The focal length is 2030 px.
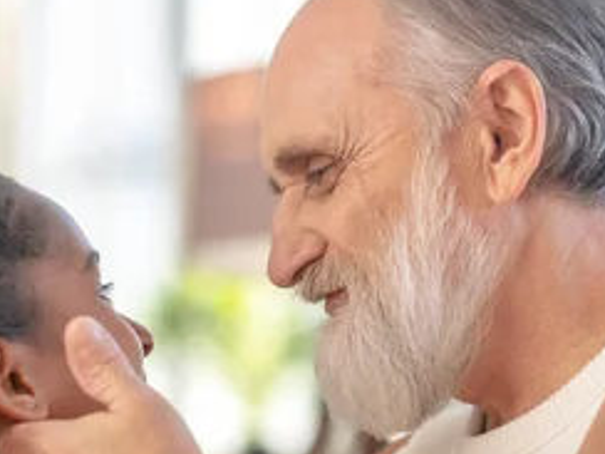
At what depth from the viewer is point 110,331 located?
1.96 metres

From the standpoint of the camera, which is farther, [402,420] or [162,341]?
[162,341]

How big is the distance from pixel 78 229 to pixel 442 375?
1.32 ft

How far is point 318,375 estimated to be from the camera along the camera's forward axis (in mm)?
2170

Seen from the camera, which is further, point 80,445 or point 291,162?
point 291,162

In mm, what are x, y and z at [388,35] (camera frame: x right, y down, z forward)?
(89, -198, 2115)

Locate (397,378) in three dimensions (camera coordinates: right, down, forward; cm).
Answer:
(10, 16, 208)

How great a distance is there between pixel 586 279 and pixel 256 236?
3.93 m

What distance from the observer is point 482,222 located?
209cm

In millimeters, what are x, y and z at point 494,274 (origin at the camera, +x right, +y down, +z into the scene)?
(198, 49, 2093)

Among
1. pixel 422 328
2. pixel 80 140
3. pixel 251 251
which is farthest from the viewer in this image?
pixel 80 140

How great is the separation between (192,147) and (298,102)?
14.7 ft

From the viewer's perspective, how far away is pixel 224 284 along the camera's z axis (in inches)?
239

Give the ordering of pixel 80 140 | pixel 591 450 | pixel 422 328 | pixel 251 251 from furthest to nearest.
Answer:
pixel 80 140 > pixel 251 251 > pixel 422 328 > pixel 591 450

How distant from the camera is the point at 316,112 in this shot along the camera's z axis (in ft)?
6.93

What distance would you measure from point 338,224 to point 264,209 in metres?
3.85

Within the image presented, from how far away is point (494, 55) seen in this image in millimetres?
2086

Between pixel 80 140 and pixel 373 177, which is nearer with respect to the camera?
pixel 373 177

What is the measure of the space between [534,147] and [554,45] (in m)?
0.11

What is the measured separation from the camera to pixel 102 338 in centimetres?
179

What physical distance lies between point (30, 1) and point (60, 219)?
18.1ft

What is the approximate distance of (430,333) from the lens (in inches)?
81.5

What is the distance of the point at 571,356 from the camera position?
2.09m
